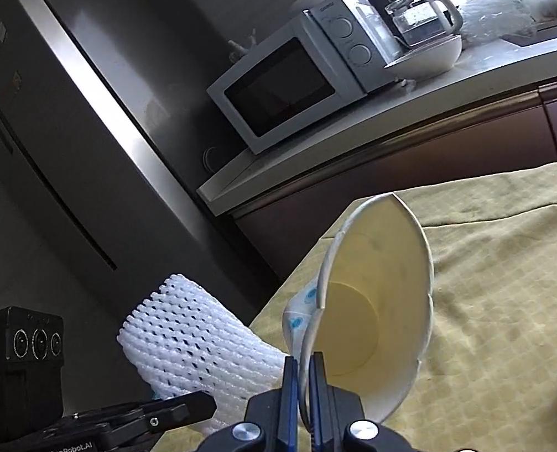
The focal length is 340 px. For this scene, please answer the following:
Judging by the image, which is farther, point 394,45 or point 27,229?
point 27,229

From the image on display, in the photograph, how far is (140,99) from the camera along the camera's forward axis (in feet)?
2.604

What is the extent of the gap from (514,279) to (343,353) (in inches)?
6.04

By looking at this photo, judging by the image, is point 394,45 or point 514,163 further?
point 394,45

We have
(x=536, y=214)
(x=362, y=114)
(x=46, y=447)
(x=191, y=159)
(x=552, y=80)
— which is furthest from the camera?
(x=191, y=159)

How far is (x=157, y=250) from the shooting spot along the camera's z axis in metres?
0.904

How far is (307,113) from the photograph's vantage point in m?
0.798

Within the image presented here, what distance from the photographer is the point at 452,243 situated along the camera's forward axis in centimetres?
28.0

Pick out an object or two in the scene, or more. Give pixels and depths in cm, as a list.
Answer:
- paper cup (374,320): 14.7 cm

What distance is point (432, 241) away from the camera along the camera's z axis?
302 mm

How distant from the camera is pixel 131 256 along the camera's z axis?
98.9 cm

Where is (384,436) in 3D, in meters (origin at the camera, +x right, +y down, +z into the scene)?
(0.024, 0.047, 0.063)

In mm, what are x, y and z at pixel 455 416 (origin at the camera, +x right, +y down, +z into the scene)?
(99, 104, 149)

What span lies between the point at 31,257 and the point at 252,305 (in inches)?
43.97

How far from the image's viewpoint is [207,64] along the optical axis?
1.018 m

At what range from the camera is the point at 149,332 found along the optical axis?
0.693ft

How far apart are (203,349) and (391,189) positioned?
19.46 inches

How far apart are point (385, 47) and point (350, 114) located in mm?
207
